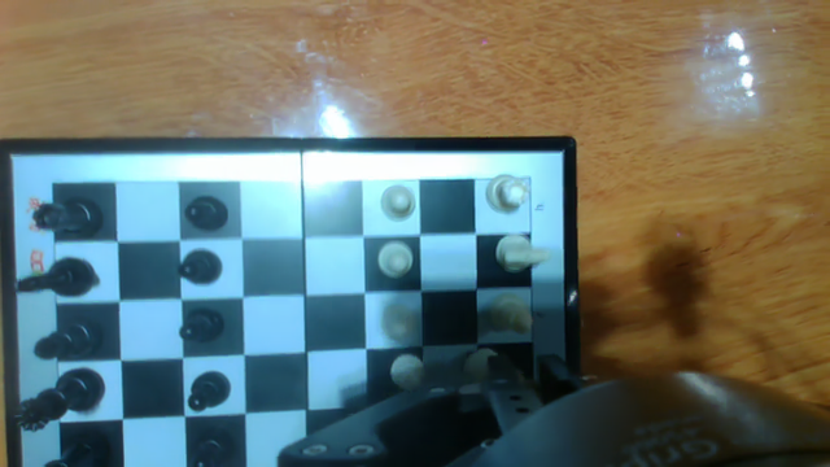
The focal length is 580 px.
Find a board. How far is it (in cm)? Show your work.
Position in the image: (304, 352)
Endpoints: (16, 306), (572, 301)
Apparent span = √((572 − 16)² + (306 − 301)²) = 556 px
Actual span ≈ 21.2 cm
Distance = focal length × actual span / apparent span = 580 × 21.2 / 556 = 22.1 cm
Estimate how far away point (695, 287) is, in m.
0.257
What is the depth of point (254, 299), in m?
0.224
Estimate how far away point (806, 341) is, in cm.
26.3
